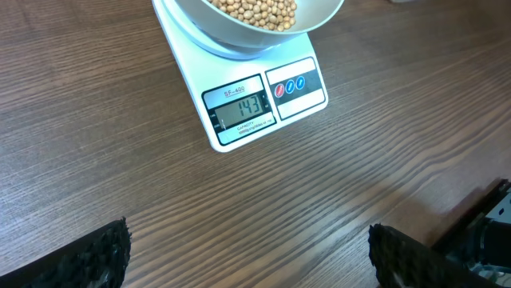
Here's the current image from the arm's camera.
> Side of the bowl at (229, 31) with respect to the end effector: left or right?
left
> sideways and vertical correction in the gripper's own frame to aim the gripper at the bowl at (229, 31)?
left 1.9 cm / up 6.3 cm
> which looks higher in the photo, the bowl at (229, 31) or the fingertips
the bowl at (229, 31)
